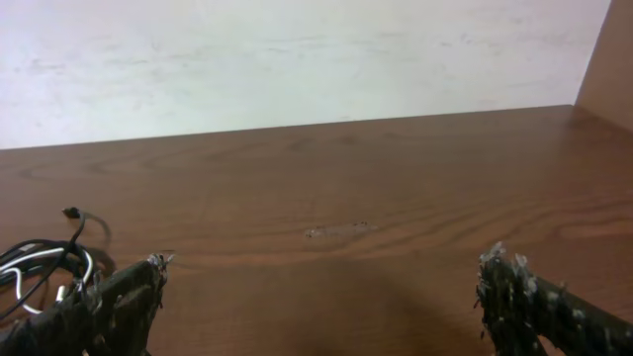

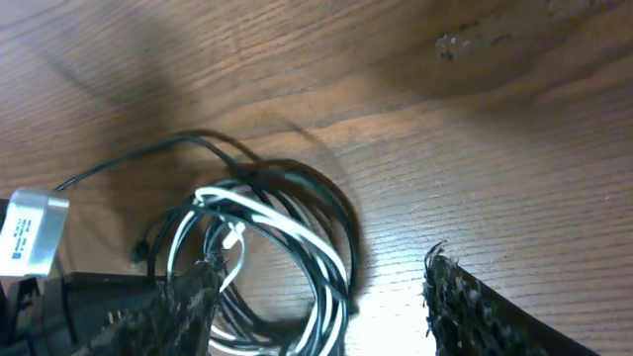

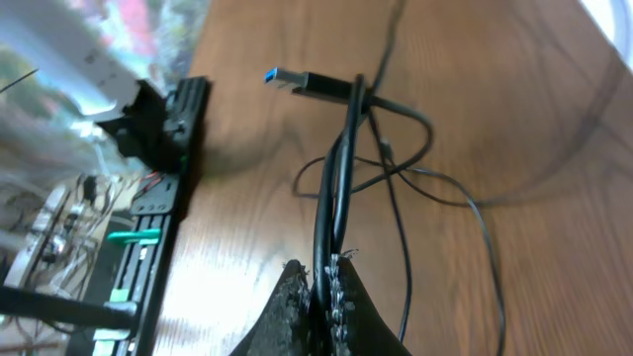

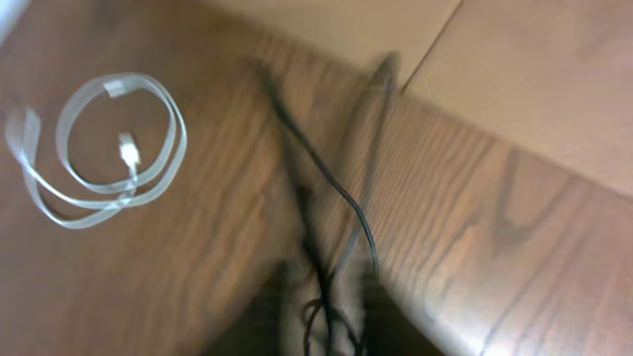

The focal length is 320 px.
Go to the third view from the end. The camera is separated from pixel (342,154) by 20.9 cm.
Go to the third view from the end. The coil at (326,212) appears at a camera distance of 21.6 cm.
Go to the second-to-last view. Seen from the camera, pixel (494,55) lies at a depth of 58.3 cm.
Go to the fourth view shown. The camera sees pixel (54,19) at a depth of 34.3 cm.
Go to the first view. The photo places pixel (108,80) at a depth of 55.0 cm.
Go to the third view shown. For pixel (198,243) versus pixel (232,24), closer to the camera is pixel (198,243).
